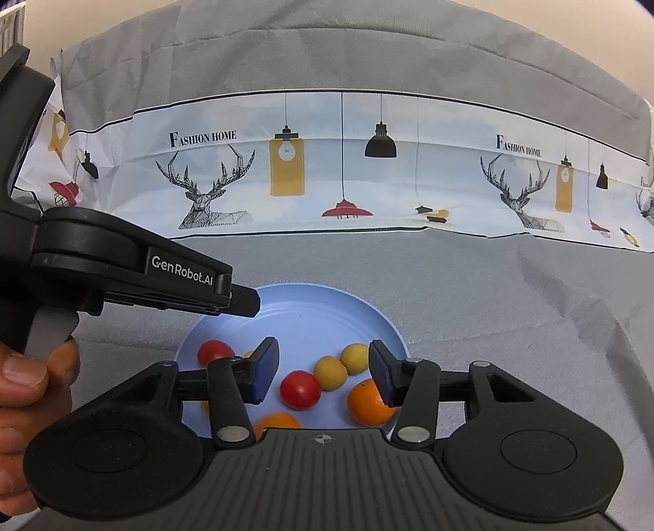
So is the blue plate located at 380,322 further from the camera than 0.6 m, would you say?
no

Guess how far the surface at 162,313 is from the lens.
From the lens, the surface at 162,313 is about 0.310 m away.

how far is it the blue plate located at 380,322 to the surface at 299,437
Straight-line distance, the blue plate located at 380,322 to the surface at 299,437: 0.230 m.

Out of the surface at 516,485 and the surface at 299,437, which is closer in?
Depth-wise, of the surface at 516,485 and the surface at 299,437, the nearer is the surface at 516,485.

